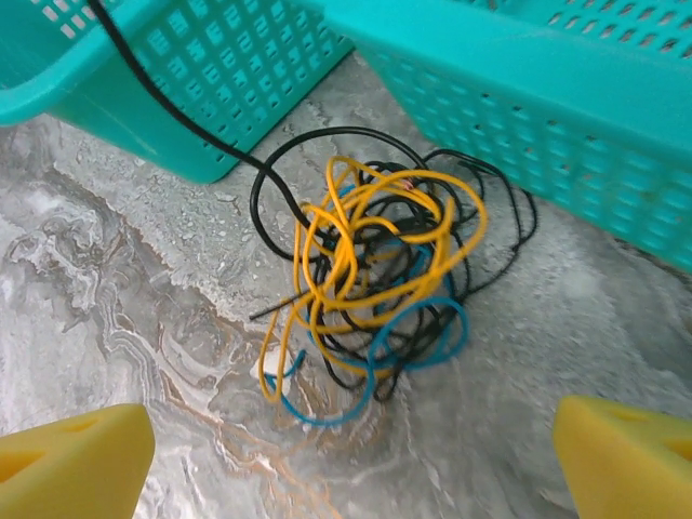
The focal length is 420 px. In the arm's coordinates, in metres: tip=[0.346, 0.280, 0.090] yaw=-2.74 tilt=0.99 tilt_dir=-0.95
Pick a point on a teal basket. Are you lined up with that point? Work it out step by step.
Teal basket: at (541, 108)
Going straight down, the gripper lands at: (412, 448)
Offset right in the image ≈ 0.048 m
Offset up in the image ≈ 0.046 m
Image right, in the arm's axes = (cos(yaw), sin(yaw)) = (cos(-2.74), sin(-2.74)) = (-0.920, -0.391)
Image up, in the arm's axes = (-sin(yaw), cos(yaw)) = (0.391, -0.920)
Move = offset right * image right + offset up * image up = 0.048 * (-0.920, -0.391) + 0.046 * (0.391, -0.920) = (-0.026, -0.061) m
Target = tip + move = (0.346, 0.280) + (-0.026, -0.061) = (0.320, 0.219) m
Length of the move = sqrt((-0.026)^2 + (-0.061)^2) = 0.066 m
Lined up (within 0.02 m)? 0.066 >= 0.02, so no
